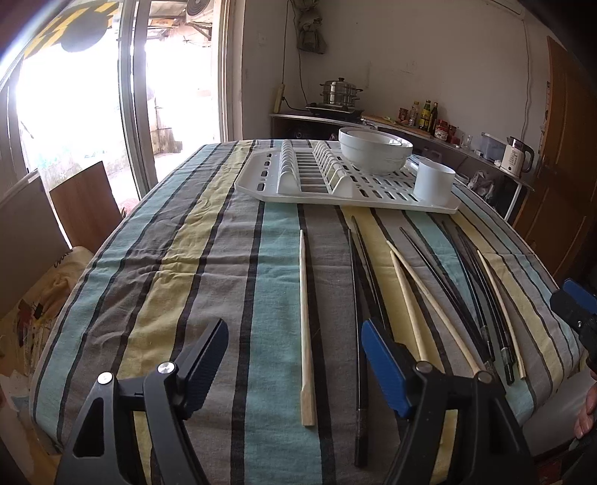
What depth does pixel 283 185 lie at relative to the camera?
305 millimetres

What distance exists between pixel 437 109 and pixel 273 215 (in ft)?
5.71

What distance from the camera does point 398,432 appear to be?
0.10m

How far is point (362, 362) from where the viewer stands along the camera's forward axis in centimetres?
14.6

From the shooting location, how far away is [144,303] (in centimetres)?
17.2

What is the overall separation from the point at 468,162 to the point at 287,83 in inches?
58.70

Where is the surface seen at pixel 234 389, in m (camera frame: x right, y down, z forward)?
(-0.040, 0.082, 0.127)

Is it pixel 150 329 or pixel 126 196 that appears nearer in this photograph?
pixel 150 329

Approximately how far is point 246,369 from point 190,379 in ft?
0.26

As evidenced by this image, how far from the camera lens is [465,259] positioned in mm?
241

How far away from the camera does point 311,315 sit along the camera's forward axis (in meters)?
0.18

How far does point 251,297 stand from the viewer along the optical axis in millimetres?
186

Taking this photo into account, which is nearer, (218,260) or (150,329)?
(150,329)

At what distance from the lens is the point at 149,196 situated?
0.33m

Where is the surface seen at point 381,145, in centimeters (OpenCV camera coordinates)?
(15.1, -20.3, 34.6)

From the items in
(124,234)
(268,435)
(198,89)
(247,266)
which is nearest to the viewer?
(268,435)

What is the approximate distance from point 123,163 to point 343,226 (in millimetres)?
1183

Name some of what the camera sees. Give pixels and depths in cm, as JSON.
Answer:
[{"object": "white dish rack", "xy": [347, 186], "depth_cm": 30.8}, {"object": "striped tablecloth", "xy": [156, 261], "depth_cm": 21.1}]
